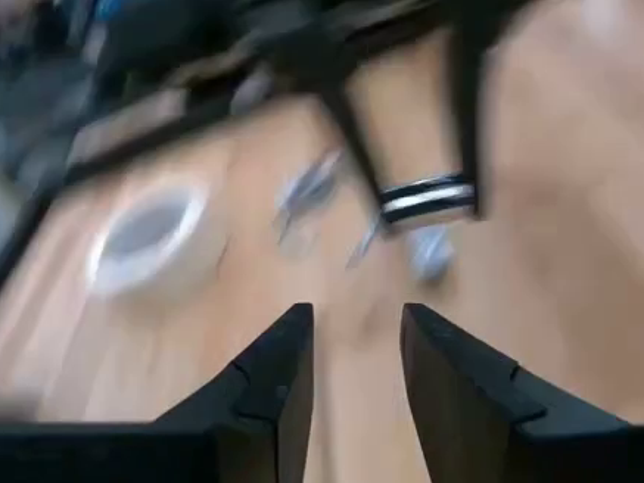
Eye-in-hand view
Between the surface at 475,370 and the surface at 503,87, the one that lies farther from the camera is the surface at 503,87.
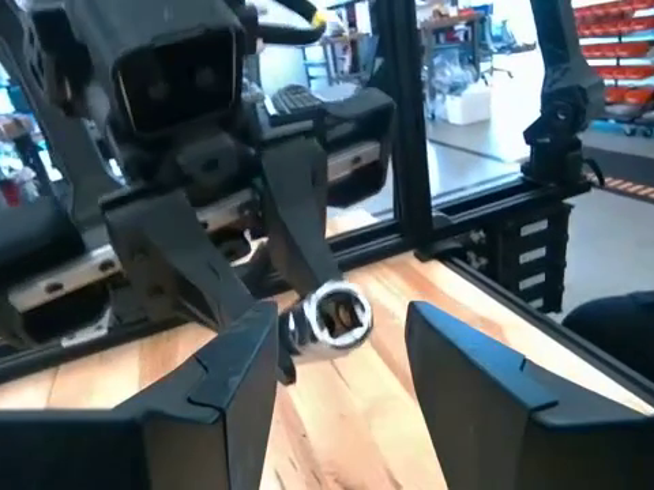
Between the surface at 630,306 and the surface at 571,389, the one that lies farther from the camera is the surface at 630,306.
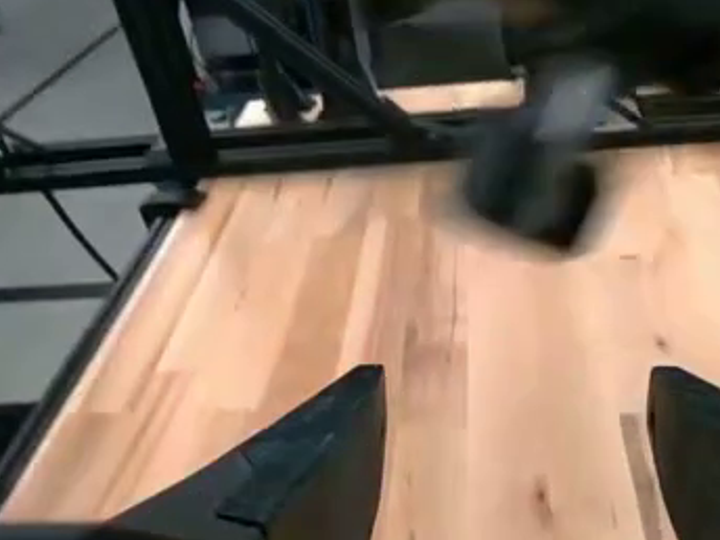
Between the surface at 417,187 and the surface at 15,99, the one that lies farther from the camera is the surface at 15,99.
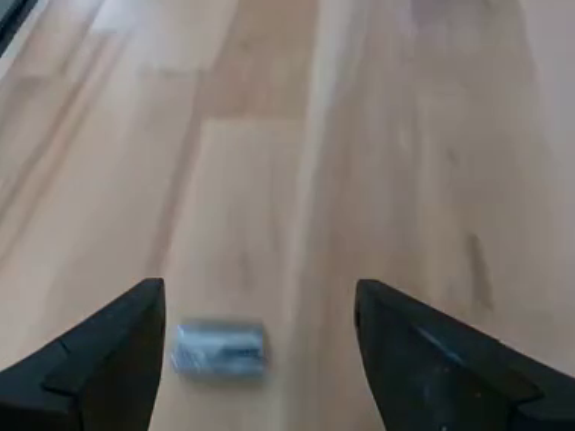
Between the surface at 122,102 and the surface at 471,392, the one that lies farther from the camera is the surface at 122,102.
